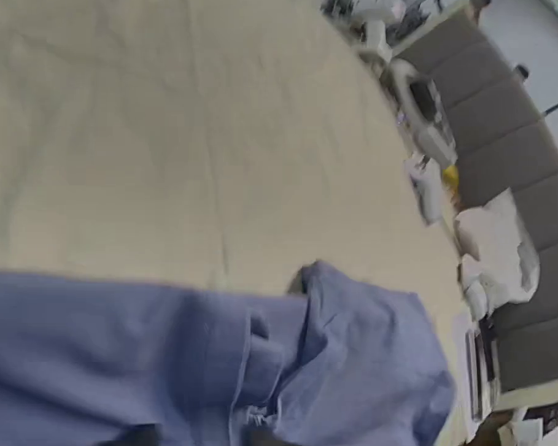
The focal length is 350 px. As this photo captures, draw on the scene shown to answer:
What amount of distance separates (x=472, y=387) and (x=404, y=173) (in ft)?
1.267

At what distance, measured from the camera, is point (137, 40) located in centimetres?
24.7

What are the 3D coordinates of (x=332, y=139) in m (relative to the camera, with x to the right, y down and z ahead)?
(0.067, -0.103, 0.424)

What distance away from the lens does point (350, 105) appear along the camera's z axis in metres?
0.548

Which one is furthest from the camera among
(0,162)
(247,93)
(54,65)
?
(247,93)

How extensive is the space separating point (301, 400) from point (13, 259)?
0.170 m

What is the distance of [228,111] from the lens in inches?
11.36

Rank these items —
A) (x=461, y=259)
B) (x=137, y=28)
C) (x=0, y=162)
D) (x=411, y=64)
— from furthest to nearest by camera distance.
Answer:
(x=411, y=64) → (x=461, y=259) → (x=137, y=28) → (x=0, y=162)

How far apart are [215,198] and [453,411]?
1.470 feet

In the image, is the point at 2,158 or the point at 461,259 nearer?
the point at 2,158

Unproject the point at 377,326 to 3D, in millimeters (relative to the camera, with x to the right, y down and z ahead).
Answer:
(78, 76, 253)

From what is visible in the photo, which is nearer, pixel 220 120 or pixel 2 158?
pixel 2 158

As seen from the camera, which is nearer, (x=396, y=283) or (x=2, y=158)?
(x=2, y=158)

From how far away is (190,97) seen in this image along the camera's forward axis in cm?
26.0

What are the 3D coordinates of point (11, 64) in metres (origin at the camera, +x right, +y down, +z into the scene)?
(-0.153, -0.107, 0.156)

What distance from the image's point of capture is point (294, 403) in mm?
178

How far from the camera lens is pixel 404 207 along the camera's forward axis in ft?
1.748

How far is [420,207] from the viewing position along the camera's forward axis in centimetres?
60.6

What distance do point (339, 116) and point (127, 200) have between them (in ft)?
1.225

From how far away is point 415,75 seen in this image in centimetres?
84.1

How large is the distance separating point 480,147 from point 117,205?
1021 millimetres

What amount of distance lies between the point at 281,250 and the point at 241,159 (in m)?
0.078

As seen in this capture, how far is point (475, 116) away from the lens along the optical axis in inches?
36.77
